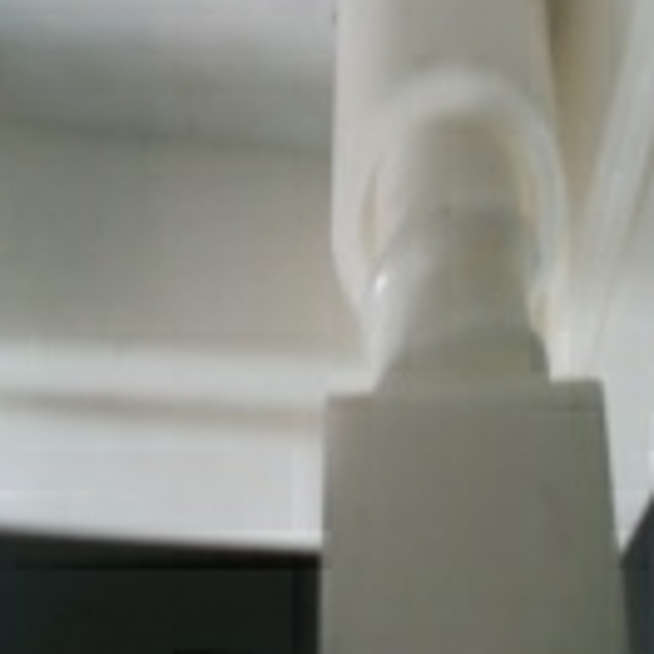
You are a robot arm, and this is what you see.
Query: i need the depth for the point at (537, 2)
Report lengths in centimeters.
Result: 11.1 cm
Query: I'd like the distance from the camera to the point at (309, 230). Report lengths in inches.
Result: 5.2 in
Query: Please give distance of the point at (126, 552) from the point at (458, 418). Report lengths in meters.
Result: 0.150 m
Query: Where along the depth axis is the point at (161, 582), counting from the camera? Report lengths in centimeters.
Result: 21.5 cm
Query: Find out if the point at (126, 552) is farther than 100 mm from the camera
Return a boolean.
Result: true
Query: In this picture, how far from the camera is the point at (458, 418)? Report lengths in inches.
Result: 3.0 in
